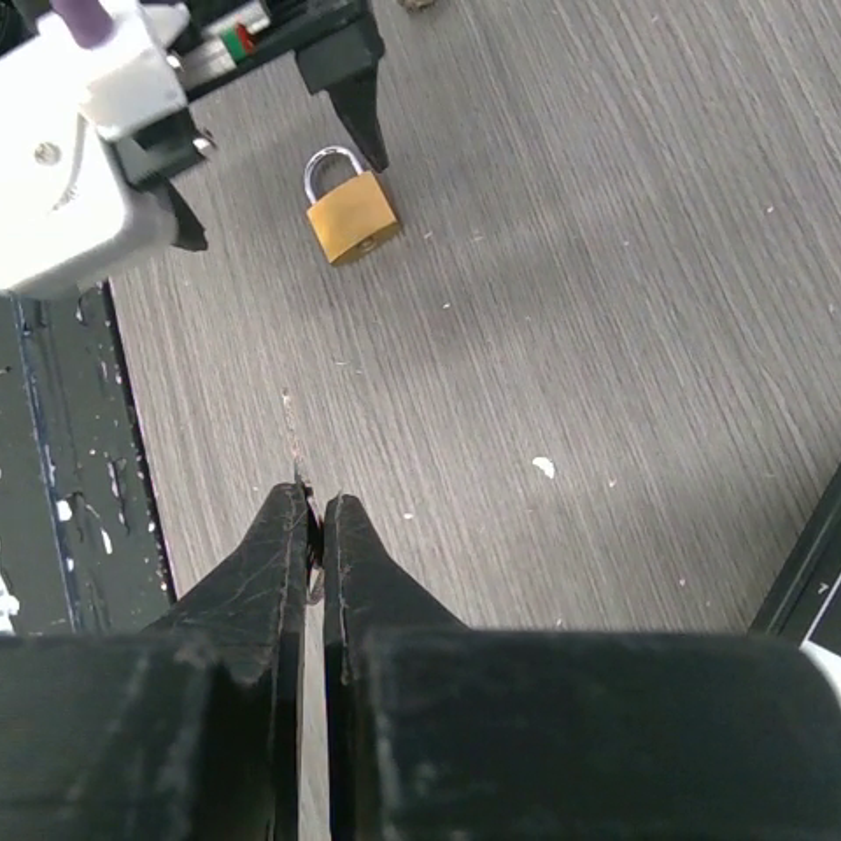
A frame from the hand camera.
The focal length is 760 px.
How wide is the brass padlock, so I know how far to open the claw? Round it.
=> Roughly 0.04 m.
